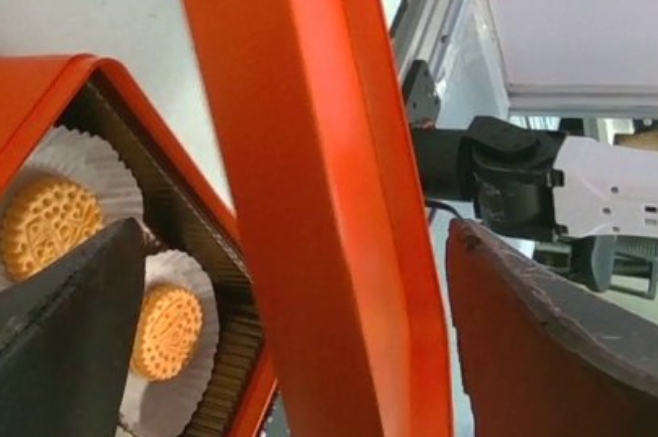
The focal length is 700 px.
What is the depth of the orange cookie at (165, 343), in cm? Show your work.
True size ≈ 4.7 cm
Endpoints: (159, 380), (177, 286)
Size in the image = √((177 − 159)² + (380 − 286)²) = 96 px
Distance = focal length × true size / size in the image = 700 × 4.7 / 96 = 34.3 cm
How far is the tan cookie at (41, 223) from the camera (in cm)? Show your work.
True size ≈ 4.4 cm
Endpoints: (1, 250), (90, 191)
Size in the image = √((90 − 1)² + (250 − 191)²) = 107 px
Distance = focal length × true size / size in the image = 700 × 4.4 / 107 = 28.8 cm
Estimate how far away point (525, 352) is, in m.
0.09
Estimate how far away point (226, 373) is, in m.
0.37
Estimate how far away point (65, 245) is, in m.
0.30
